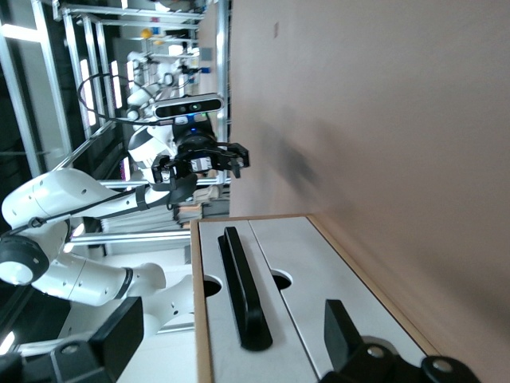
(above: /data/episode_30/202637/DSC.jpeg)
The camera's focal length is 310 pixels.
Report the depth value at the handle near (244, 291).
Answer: About 27.7 centimetres.
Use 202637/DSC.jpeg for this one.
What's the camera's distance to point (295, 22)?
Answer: About 55.8 centimetres.
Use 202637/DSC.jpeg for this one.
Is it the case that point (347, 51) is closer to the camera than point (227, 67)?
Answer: Yes.
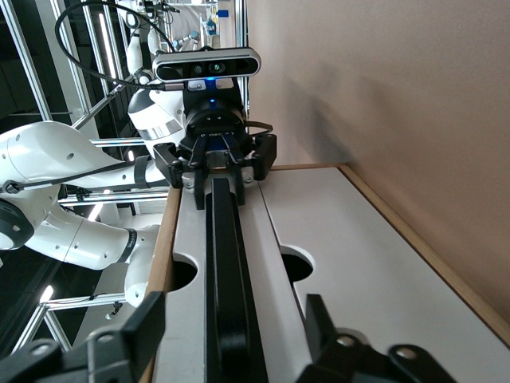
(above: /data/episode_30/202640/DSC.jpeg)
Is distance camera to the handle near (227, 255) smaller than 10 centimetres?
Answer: No.
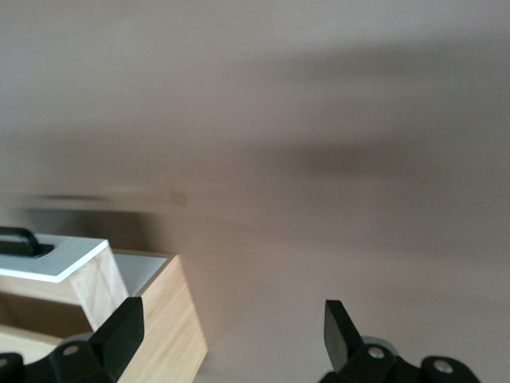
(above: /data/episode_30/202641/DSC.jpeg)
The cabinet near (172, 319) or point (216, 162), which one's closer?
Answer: Point (216, 162).
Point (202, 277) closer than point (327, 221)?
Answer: No.
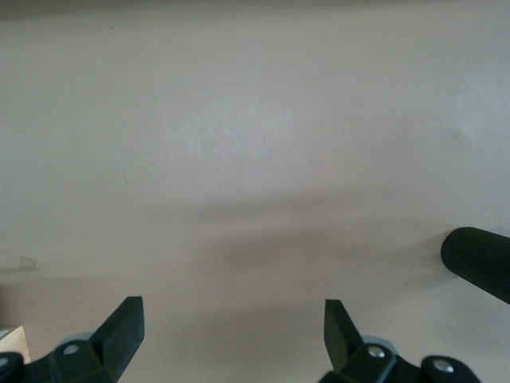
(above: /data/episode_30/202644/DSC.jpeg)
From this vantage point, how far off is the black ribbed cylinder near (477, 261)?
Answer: About 50.0 centimetres.
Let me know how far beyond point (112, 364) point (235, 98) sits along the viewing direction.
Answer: About 42.1 centimetres.
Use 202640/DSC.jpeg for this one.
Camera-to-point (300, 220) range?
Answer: About 25.8 centimetres.
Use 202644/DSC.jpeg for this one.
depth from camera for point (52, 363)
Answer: About 9.8 centimetres.
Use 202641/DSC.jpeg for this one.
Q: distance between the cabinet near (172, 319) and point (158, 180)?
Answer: About 24.9 centimetres.
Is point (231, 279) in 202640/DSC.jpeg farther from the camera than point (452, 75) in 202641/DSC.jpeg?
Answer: No.
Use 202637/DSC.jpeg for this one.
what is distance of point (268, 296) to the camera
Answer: About 31.8 centimetres.
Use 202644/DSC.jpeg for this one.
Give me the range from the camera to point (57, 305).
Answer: About 57.2 centimetres.
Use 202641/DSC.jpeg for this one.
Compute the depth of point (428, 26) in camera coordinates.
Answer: About 29.8 centimetres.
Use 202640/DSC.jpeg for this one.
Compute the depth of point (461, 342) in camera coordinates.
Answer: About 15.5 centimetres.
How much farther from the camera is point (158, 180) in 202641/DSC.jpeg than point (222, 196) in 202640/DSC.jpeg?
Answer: 25.1 centimetres.
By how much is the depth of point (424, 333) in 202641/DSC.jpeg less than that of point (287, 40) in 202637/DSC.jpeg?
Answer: 13.8 centimetres.
